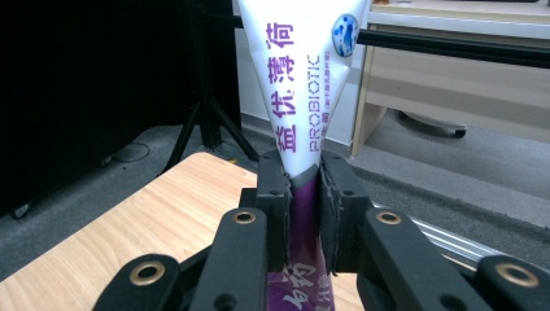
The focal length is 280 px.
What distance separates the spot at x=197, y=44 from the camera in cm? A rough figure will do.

The spot at x=197, y=44 sits about 122 centimetres away.

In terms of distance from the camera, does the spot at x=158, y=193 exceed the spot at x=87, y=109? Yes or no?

no

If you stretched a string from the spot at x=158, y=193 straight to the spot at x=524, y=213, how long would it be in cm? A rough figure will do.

roughly 141 centimetres

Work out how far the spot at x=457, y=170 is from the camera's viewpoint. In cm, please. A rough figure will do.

The spot at x=457, y=170 sits about 137 centimetres away.

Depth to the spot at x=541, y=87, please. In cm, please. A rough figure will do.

Estimated at 94 centimetres.

